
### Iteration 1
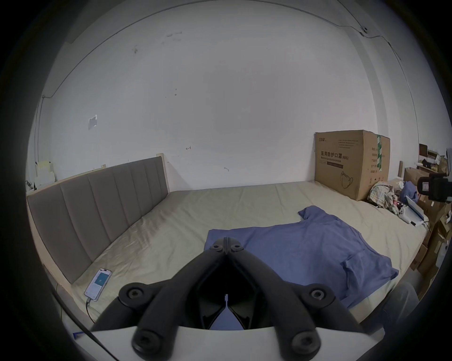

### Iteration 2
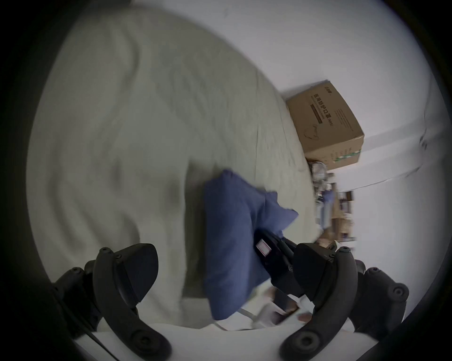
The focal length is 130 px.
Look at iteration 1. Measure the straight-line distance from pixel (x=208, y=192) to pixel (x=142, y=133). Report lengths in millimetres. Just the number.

921

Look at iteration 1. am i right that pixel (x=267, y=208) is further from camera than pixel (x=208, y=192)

no

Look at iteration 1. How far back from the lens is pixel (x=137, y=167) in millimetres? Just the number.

762

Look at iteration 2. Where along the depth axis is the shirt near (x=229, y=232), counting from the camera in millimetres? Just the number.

135

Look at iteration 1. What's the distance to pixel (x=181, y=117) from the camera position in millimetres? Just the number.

1109

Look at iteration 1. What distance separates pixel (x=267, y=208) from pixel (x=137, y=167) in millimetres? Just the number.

876

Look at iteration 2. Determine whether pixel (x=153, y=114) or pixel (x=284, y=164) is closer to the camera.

pixel (x=153, y=114)

